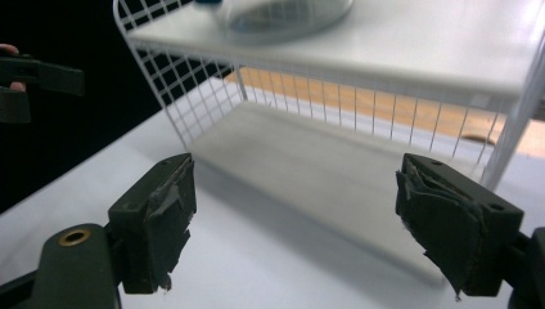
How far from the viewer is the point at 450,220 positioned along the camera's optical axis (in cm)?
7.2

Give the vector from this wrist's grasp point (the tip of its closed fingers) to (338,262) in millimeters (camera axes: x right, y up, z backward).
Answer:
(61, -102, -175)

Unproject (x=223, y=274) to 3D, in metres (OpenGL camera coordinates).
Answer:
(-0.053, -0.132, -0.307)

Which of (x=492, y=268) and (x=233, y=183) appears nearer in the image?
(x=492, y=268)

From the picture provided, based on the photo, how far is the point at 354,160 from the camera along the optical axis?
366 millimetres

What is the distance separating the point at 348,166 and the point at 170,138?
0.33 m

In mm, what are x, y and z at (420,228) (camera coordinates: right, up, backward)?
(45, -22, -83)

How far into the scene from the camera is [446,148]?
37.1 centimetres

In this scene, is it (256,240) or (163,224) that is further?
(256,240)

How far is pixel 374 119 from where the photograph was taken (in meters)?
0.44

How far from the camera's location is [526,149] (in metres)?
0.35

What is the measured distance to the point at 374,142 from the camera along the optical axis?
38.4cm

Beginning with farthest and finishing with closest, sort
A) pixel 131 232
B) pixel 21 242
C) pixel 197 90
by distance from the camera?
pixel 197 90, pixel 21 242, pixel 131 232

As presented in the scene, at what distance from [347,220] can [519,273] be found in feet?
0.81

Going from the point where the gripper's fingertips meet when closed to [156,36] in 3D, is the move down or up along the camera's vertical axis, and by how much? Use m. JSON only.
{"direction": "up", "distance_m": 0.147}

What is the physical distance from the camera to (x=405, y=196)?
0.09 metres

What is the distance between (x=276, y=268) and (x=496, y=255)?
0.26m

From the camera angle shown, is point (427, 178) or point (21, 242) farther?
point (21, 242)

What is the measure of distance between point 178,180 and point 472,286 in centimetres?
8.3

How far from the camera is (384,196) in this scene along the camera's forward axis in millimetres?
317

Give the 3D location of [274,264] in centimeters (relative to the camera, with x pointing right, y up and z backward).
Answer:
(0.3, -11.9, -30.3)

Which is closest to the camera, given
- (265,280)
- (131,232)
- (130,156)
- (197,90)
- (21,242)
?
(131,232)

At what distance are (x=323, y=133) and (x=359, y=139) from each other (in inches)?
2.12

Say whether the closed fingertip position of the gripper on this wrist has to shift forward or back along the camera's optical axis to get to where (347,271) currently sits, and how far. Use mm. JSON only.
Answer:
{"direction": "forward", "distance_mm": 167}

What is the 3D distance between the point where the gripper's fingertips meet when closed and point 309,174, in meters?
0.26

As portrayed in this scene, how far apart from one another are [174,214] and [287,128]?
0.37 meters

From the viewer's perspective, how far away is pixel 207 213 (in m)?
0.37
